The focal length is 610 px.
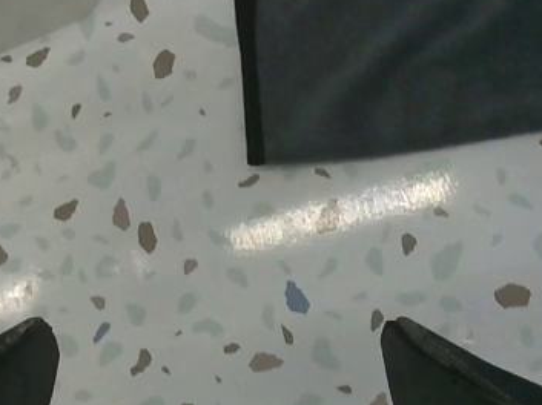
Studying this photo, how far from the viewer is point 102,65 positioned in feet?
1.324

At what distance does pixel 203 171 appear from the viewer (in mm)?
386

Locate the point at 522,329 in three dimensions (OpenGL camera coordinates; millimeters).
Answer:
(143, -72, -349)

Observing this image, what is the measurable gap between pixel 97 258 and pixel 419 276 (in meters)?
0.204

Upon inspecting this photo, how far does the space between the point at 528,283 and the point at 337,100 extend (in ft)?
0.498

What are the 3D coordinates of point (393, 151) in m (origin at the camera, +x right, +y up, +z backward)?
(0.071, 0.029, -0.364)

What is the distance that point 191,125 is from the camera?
39.0 centimetres

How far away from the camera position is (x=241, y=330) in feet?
1.220

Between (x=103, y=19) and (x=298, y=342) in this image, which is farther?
(x=103, y=19)

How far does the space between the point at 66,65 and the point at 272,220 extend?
0.176 m

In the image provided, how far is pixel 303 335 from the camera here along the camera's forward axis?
1.201 ft

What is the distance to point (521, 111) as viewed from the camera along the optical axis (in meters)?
0.354

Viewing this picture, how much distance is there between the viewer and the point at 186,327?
37.7 centimetres

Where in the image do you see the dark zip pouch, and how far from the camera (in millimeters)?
(456, 20), 364 millimeters

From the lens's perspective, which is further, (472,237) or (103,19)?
(103,19)

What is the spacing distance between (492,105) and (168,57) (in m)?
0.199

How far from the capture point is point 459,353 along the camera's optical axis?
0.392 feet

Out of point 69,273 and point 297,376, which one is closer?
point 297,376
